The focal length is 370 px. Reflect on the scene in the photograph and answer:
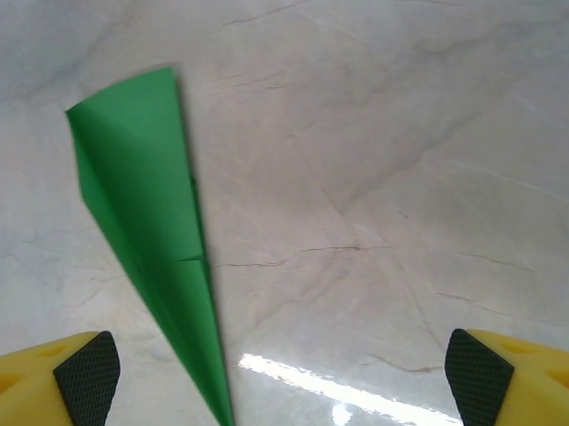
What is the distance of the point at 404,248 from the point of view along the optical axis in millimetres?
148

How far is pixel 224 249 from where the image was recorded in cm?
18.6

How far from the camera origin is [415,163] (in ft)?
0.478

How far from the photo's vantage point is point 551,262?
127 millimetres

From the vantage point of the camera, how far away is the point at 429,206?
14.4 centimetres

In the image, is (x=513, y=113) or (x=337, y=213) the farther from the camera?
(x=337, y=213)

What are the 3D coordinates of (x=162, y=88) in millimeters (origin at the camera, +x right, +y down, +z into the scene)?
(-68, -69, 201)

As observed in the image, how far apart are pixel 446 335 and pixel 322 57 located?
0.125m

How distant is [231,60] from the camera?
0.183 metres

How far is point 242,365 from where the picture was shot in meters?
0.183

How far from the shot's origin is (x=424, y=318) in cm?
14.5

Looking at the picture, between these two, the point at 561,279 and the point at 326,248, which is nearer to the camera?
the point at 561,279

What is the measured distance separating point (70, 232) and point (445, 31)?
0.242m

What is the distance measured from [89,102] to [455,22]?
205mm

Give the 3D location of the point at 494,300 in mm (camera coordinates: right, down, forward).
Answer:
(76, 32, 134)

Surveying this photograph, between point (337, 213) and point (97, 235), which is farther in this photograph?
point (97, 235)

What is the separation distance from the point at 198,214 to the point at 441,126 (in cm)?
12.2
